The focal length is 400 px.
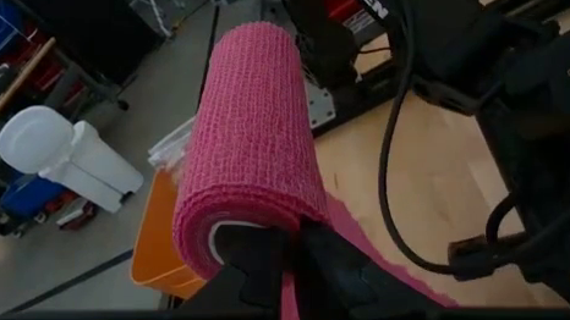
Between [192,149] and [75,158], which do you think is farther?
[75,158]

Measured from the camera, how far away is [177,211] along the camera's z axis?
99 mm

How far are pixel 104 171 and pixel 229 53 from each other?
281.7 centimetres

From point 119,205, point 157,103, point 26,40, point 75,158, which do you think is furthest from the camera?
point 26,40

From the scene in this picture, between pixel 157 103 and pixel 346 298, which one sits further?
pixel 157 103

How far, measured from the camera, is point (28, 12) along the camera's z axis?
12.566 ft

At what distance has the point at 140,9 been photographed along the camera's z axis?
4754mm

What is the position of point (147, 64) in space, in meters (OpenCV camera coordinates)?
(-1.693, -1.179, 4.733)

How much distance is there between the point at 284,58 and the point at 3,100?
362.1 centimetres

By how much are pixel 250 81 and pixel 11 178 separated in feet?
12.538

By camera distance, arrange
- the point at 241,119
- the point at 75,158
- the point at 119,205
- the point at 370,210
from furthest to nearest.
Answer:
the point at 119,205
the point at 75,158
the point at 370,210
the point at 241,119

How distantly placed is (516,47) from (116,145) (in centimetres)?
380.5

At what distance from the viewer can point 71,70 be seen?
3852 millimetres

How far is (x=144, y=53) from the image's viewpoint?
4647 mm

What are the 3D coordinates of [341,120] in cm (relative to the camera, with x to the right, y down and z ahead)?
(9.4, -6.7, 67.9)

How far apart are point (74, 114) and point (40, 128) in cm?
215.4

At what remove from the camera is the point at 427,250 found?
0.460 meters

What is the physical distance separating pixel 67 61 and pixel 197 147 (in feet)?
14.555

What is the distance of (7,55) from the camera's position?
165.79 inches

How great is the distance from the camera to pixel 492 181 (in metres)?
0.467

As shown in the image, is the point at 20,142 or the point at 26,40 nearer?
the point at 20,142

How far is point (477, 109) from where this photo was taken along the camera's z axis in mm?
296

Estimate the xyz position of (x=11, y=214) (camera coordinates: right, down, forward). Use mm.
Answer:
(-2591, 516, 3528)
